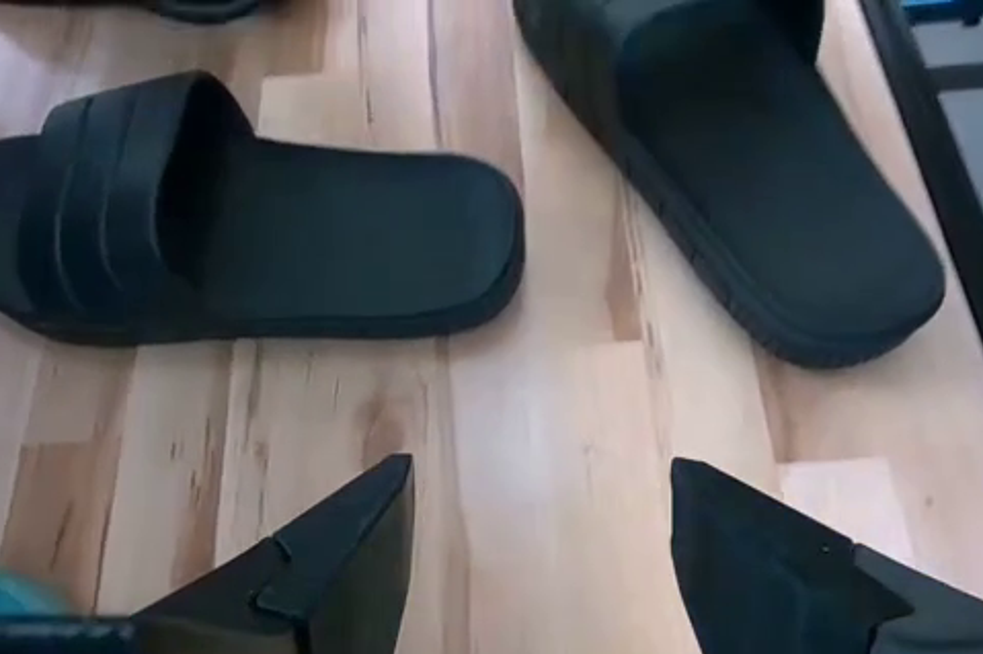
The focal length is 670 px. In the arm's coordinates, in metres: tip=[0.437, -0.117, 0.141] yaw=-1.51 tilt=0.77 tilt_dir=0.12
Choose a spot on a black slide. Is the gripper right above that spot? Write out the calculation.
Black slide: pixel (148, 226)
Going straight down, the gripper lands at: (546, 593)
Error right in the picture ≈ -0.145 m
Error up in the picture ≈ 0.124 m
Picture right, in the arm's axes = (cos(yaw), sin(yaw)) = (cos(-1.51), sin(-1.51)) = (0.061, -0.998)
Picture up, in the arm's axes = (-sin(yaw), cos(yaw)) = (0.998, 0.061)
Move = error right × picture right + error up × picture up = -0.145 × (0.061, -0.998) + 0.124 × (0.998, 0.061) = (0.115, 0.152) m
Goal = tip + move = (0.437, -0.117) + (0.115, 0.152) = (0.552, 0.035) m
Distance to move = √(0.115² + 0.152²) = 0.191 m
Lined up (within 0.02 m)? 0.191 ≥ 0.02, so no
